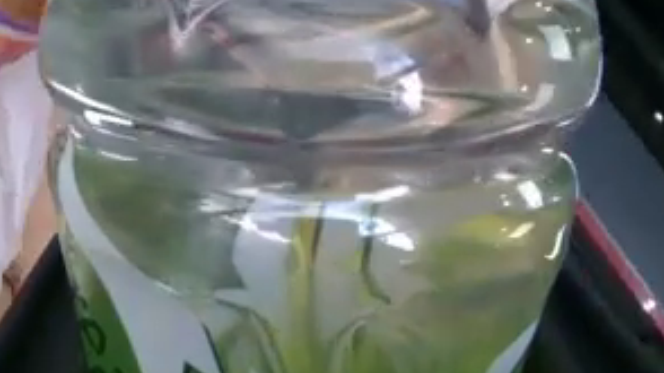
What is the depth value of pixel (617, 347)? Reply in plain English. The camera depth at pixel (617, 347) is 3.7 inches.
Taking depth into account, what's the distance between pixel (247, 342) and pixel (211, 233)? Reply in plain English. Pixel (211, 233) lies at a distance from pixel (247, 342) of about 0.5 inches.
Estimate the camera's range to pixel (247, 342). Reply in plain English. The range from the camera to pixel (247, 342) is 3.0 inches.
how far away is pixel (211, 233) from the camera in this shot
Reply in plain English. The camera depth at pixel (211, 233) is 2.9 inches.
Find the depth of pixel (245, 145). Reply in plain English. The distance between the lens and pixel (245, 145) is 2.9 inches.
